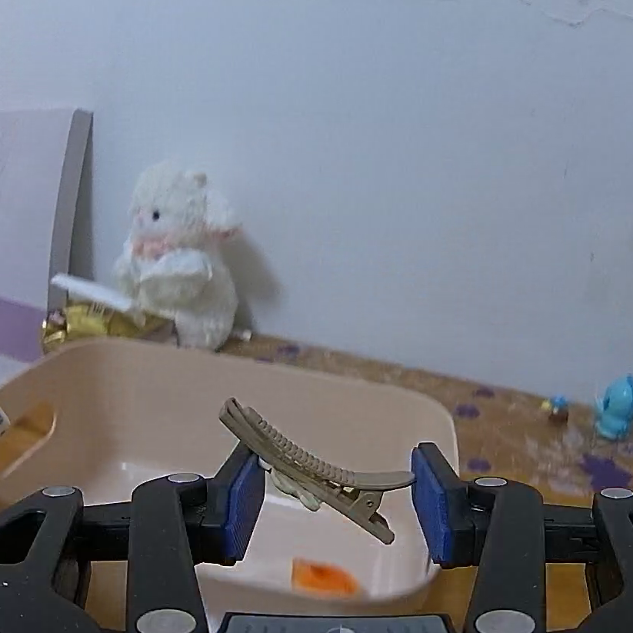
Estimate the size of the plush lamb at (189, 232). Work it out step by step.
Actual span ≈ 17.6 cm
Edges: (168, 318), (204, 175)
Span in the image = sqrt((204 - 168)^2 + (318 - 175)^2) = 147 px
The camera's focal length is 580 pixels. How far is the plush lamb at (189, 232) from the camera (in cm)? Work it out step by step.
Depth = focal length * actual span / span in the image = 580 * 17.6 / 147 = 69.4 cm
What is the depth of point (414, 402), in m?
0.400
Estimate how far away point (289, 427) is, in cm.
43.1
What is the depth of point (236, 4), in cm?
64.9
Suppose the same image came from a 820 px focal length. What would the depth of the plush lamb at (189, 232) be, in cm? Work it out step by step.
Depth = focal length * actual span / span in the image = 820 * 17.6 / 147 = 98.2 cm
